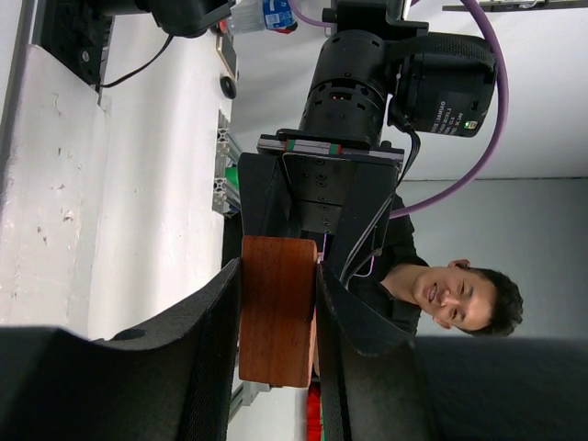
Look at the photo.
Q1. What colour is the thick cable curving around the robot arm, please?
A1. Purple

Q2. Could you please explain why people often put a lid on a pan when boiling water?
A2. A lid traps heat, so the water boils faster and less energy is used.

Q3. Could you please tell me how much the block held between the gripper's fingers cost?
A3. I can't tell from the photo

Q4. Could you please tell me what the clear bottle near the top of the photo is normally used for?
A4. Holding liquids

Q5. How far does the camera sit from the block at [278, 312] (centimeters)?
A5. 13.8 cm.

Q6. Work out how much farther the point at [236, 223] lies from the camera than the point at [322, 264] does. Give it in centimeters.
A6. 89.6 cm.

